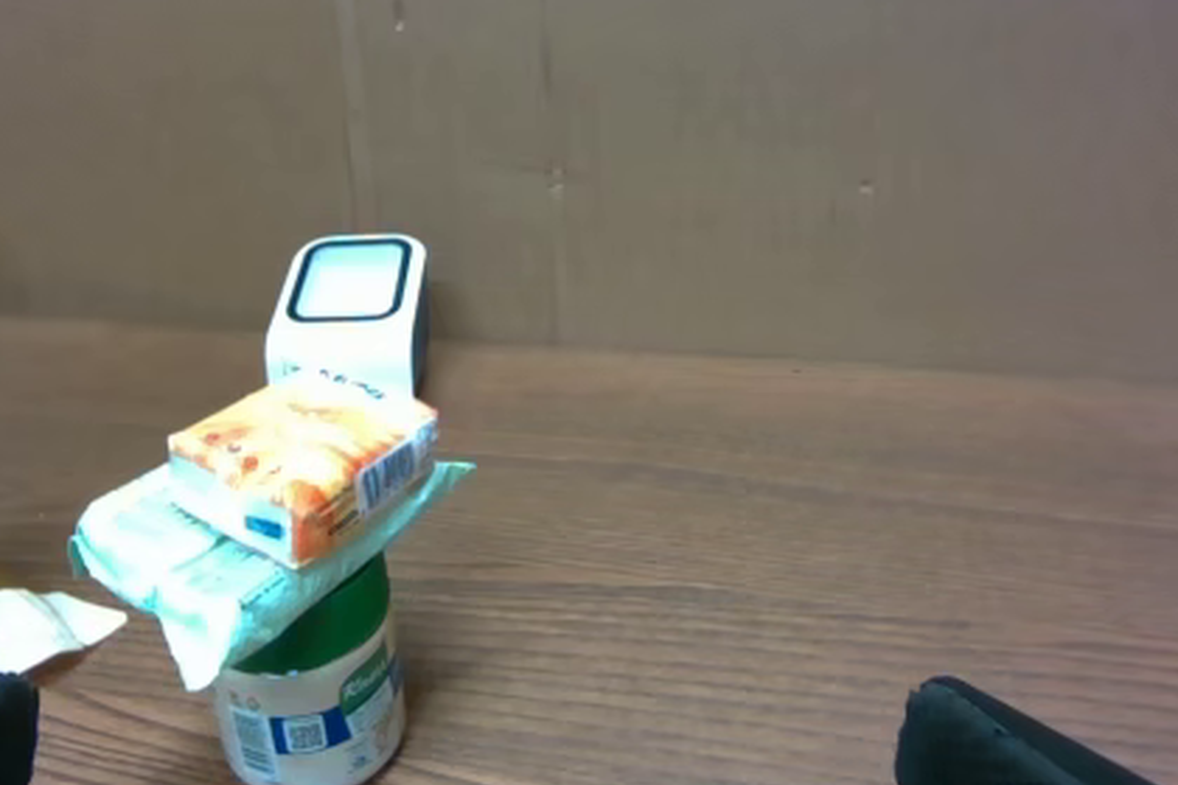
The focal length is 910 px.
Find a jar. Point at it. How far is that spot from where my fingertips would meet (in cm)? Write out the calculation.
Where the fingertips would meet: at (467, 720), depth ≈ 9.5 cm
Jar: at (312, 693), depth ≈ 29.0 cm
Forward = object depth − fingertip depth = 29.0 − 9.5 = 19.5 cm
Right of the fingertips ≈ -5.0 cm
Down from the fingertips ≈ 6.3 cm
Distance = √(forward² + right² + down²) = √(19.5² + (-5.0)² + 6.3²) = 21.1 cm
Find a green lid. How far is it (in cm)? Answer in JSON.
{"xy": [343, 618], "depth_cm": 29.0}
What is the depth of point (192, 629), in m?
0.246
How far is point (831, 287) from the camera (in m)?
0.577
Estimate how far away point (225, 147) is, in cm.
68.2
